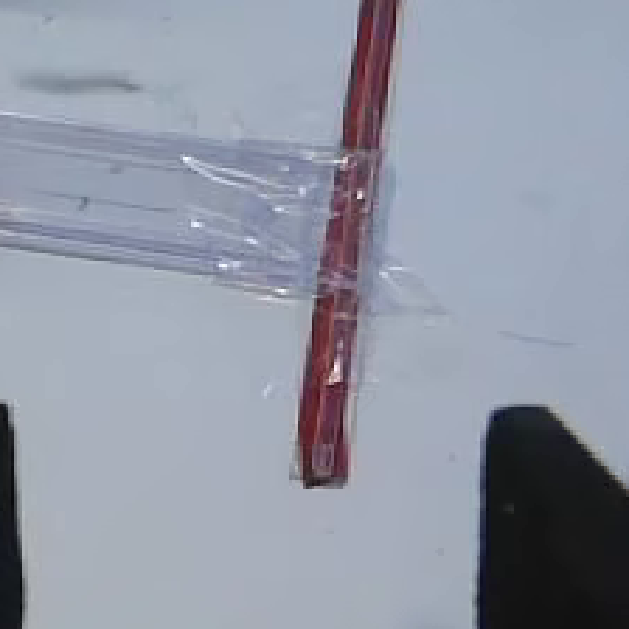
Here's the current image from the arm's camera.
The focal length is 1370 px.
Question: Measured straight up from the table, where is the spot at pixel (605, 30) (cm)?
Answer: Around 0.0 cm

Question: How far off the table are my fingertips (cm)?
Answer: Around 17.0 cm

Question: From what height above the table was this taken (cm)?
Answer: Around 28.6 cm

